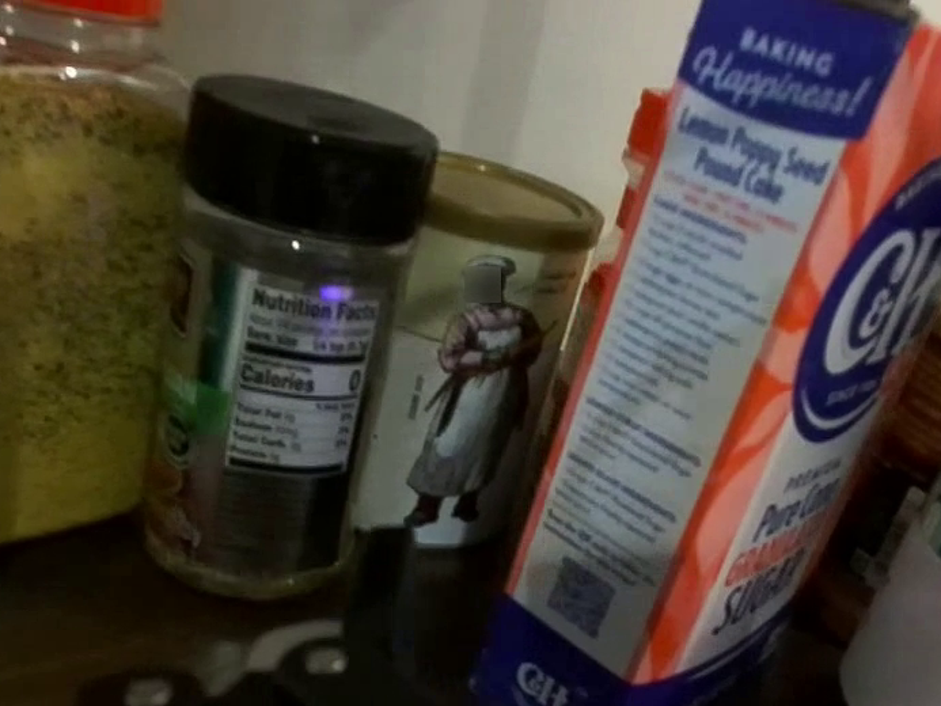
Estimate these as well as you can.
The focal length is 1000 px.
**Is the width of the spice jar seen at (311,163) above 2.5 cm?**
yes

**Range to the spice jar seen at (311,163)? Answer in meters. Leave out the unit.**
0.203

